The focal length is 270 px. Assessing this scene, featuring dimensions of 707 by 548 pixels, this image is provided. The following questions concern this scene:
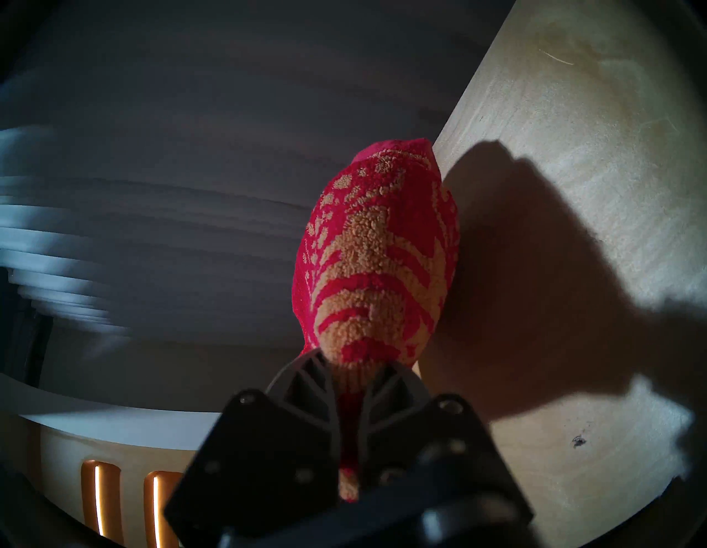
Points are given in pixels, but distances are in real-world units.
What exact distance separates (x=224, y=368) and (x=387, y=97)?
2187 millimetres

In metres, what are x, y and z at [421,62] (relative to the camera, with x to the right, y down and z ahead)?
(0.190, -0.557, 0.643)

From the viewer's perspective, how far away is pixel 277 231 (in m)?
1.114

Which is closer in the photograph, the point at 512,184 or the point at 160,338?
the point at 512,184

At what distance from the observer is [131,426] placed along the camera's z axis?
1.185 m

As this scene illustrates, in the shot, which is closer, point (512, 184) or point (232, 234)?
point (512, 184)

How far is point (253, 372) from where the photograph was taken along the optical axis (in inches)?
84.37

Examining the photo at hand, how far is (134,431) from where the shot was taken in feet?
3.864

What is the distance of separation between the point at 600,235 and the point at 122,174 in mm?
1211

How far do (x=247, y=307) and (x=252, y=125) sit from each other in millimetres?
1144

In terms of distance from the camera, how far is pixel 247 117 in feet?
2.398

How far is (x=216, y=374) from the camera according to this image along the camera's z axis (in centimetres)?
205.3

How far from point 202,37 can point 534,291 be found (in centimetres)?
83.3

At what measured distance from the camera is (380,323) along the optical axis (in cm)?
10.5

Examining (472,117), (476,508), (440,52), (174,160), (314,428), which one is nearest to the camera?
(476,508)

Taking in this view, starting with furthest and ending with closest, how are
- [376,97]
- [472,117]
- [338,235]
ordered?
[376,97] → [472,117] → [338,235]

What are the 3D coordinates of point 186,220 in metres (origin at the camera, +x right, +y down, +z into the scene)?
(-0.651, -0.206, 1.018)

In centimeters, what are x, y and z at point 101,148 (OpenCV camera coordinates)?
(-82.5, -41.0, 72.6)

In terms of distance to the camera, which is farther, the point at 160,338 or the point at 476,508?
the point at 160,338

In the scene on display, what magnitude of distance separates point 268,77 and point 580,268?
2.624ft

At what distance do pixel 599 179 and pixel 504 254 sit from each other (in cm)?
7.8

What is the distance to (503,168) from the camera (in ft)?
0.624

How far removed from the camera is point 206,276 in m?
1.331
